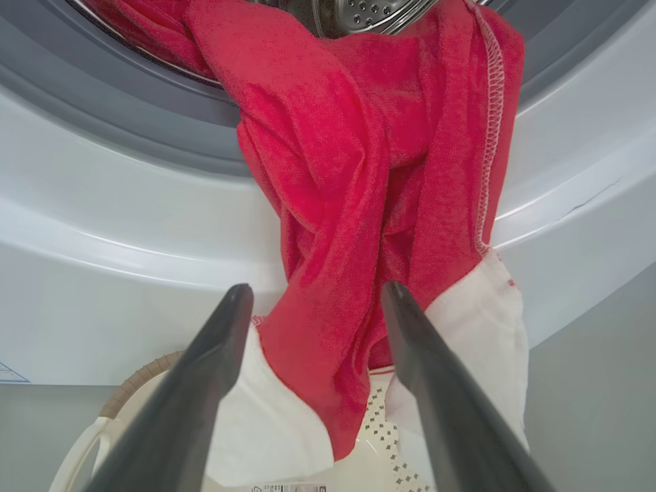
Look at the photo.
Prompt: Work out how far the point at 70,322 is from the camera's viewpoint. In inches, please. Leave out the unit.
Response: 9.4

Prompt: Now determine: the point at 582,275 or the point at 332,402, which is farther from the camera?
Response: point at 582,275

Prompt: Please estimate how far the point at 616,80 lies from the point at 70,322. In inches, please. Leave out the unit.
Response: 13.9

